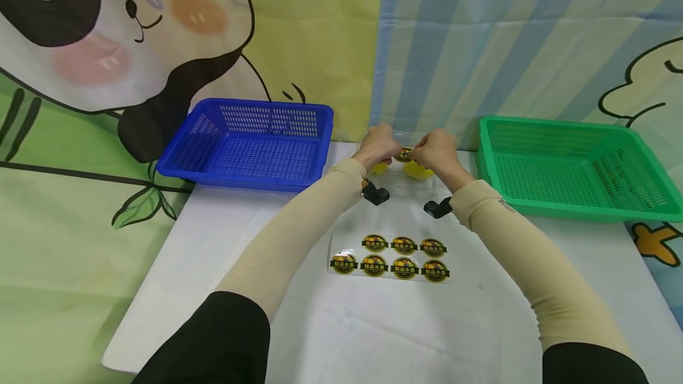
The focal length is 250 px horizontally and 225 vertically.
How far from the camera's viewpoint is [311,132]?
26.78 inches

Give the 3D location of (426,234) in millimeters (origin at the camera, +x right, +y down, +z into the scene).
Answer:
(177, 100, 535)

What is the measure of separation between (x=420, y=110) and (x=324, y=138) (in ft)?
0.75

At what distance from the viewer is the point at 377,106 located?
1.867 feet

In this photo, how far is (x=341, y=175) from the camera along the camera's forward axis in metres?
0.36

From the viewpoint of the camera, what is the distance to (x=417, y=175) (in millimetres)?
603

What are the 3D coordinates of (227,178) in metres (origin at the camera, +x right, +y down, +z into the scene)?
(-0.287, -0.039, 0.614)

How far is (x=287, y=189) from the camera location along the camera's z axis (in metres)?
0.60

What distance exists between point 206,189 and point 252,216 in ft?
0.47

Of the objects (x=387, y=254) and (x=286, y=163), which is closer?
(x=387, y=254)

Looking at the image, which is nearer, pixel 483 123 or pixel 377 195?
pixel 377 195

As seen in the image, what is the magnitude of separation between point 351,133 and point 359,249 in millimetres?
343

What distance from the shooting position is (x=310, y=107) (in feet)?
2.07

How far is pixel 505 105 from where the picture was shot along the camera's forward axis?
1.871 feet

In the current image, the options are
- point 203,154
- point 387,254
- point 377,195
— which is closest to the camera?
point 377,195

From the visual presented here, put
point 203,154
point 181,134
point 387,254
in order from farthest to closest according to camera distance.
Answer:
point 203,154, point 181,134, point 387,254

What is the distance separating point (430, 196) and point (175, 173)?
58.5 cm

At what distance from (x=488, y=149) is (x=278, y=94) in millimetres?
502

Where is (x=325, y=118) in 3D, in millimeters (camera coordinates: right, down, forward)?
(-45, -198, 603)

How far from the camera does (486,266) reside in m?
0.50

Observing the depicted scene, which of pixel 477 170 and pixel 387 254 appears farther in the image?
pixel 477 170

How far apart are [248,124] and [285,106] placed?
0.13 metres

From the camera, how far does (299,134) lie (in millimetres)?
684
